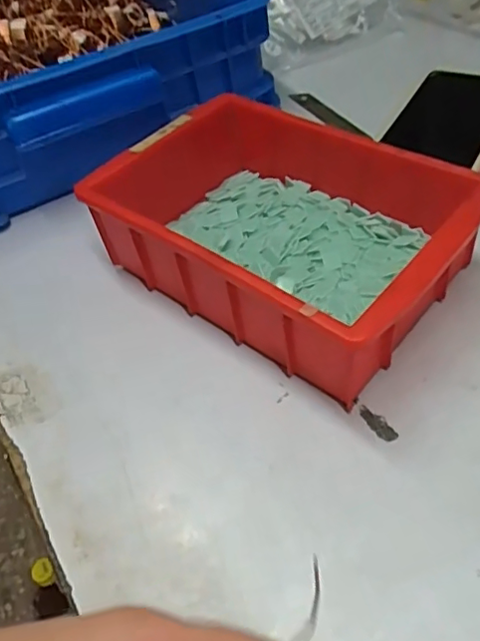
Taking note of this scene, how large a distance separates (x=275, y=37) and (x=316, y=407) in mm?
384

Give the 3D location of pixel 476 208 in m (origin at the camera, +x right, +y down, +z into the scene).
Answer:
(0.116, -0.054, 0.271)

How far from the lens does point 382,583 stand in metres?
0.228

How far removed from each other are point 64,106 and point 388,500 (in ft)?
0.993

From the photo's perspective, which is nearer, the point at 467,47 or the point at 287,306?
the point at 287,306

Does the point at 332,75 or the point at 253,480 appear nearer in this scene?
the point at 253,480

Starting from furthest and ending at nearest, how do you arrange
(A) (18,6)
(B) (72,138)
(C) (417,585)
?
(A) (18,6)
(B) (72,138)
(C) (417,585)

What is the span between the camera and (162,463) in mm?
279

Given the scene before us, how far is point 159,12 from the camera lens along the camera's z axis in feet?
1.779

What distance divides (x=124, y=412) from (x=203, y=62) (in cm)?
25.7

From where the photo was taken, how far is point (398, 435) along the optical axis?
269 millimetres

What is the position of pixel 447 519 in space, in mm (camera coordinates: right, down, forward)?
(87, 83, 241)

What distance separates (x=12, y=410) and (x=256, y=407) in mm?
129

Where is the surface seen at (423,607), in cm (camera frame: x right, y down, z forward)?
(7.0, 10.8, 22.1)

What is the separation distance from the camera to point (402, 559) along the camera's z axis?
233 mm

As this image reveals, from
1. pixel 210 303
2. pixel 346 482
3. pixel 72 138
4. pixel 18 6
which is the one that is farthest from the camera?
pixel 18 6

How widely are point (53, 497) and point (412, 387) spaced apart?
0.583 feet

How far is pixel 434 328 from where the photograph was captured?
303 mm

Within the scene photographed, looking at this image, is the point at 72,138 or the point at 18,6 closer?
the point at 72,138

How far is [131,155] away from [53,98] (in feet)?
0.253

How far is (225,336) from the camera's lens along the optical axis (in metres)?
0.322

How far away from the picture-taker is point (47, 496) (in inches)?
10.80

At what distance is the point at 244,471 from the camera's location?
267 millimetres
